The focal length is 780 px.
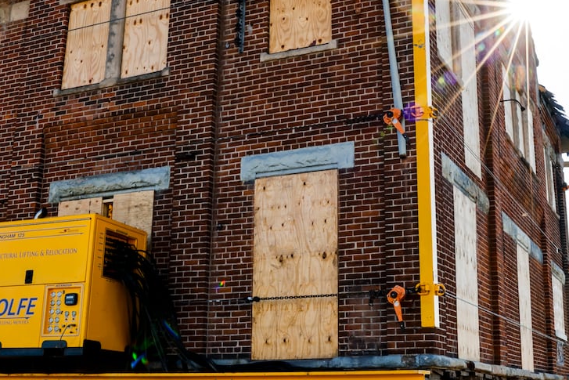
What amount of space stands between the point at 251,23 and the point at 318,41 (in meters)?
1.20

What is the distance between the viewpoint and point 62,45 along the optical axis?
532 inches

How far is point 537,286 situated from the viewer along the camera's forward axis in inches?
686

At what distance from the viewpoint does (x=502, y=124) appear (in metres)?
15.2

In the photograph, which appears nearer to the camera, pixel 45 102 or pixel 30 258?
pixel 30 258

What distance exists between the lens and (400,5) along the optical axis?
413 inches

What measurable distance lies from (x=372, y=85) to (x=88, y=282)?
14.6 ft

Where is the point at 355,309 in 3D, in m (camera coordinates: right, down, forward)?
(0.90, 1.50, 9.84)

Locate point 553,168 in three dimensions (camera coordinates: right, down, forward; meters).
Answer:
(7.97, -0.62, 22.61)

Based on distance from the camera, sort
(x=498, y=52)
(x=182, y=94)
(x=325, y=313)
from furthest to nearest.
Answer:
1. (x=498, y=52)
2. (x=182, y=94)
3. (x=325, y=313)

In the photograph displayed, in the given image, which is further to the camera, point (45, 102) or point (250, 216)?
point (45, 102)

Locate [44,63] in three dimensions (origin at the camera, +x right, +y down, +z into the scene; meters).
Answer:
(-4.07, -2.16, 13.61)

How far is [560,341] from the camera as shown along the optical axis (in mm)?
19573

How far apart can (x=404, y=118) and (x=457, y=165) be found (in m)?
1.90

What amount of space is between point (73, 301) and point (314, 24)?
5.01m

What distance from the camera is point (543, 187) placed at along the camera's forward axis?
19.8 m

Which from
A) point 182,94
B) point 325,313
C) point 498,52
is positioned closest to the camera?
point 325,313

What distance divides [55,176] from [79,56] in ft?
6.77

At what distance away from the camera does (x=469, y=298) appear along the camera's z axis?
11.3 metres

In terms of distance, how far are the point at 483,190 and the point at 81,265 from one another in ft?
22.1

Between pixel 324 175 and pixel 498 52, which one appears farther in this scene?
pixel 498 52

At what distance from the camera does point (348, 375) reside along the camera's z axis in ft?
28.2

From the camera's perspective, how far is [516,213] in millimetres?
15734
